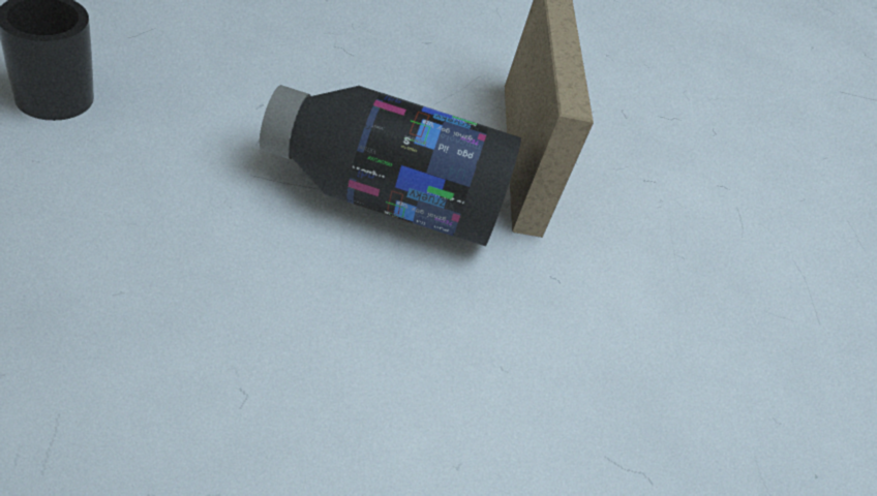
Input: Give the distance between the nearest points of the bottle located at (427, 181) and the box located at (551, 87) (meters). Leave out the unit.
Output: 0.006
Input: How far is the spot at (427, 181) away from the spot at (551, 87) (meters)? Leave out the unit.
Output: 0.069
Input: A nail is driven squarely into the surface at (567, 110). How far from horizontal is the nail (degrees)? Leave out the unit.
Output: 89
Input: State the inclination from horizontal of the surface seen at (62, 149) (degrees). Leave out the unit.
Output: 0
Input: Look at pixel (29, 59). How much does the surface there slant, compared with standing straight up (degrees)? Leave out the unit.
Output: 1
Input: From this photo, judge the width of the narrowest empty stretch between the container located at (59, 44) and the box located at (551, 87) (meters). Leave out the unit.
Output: 0.199
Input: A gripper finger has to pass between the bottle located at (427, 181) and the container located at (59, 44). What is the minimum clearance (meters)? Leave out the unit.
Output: 0.084
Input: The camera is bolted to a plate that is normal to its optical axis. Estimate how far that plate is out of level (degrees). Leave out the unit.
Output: 45
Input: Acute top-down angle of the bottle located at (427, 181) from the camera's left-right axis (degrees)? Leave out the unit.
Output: 13
